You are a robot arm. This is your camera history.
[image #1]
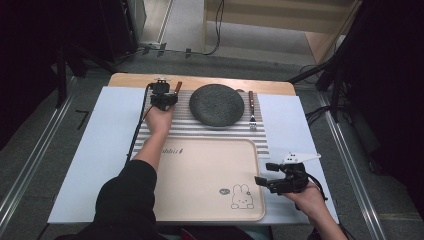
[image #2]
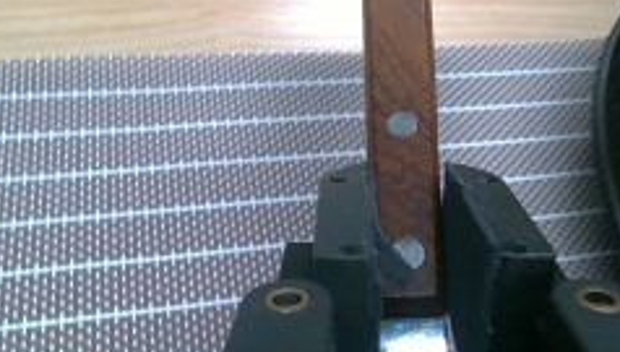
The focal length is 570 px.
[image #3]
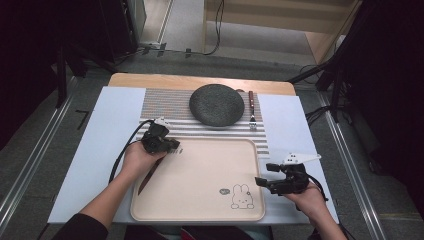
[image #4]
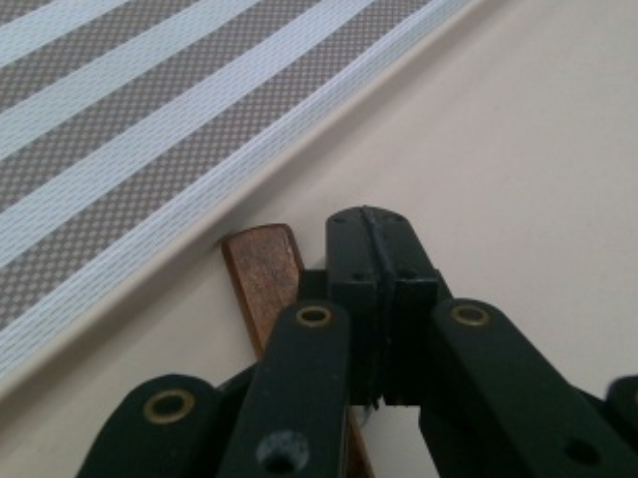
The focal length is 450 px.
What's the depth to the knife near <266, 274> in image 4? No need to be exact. roughly 0.09 metres
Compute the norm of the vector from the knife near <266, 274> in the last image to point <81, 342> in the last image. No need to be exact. roughly 0.04 metres
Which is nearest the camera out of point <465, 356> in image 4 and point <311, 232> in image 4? point <465, 356> in image 4
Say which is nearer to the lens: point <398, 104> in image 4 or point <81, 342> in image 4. point <81, 342> in image 4
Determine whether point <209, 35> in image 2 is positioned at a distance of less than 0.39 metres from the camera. yep
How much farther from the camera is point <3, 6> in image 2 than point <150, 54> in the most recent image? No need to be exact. 0.08 metres
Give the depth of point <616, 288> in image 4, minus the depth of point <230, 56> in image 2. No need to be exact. -0.04 metres
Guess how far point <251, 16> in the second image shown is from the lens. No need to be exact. roughly 0.21 metres
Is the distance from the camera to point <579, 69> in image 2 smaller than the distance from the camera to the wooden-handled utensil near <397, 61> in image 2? nope
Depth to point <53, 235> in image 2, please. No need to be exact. roughly 0.14 metres
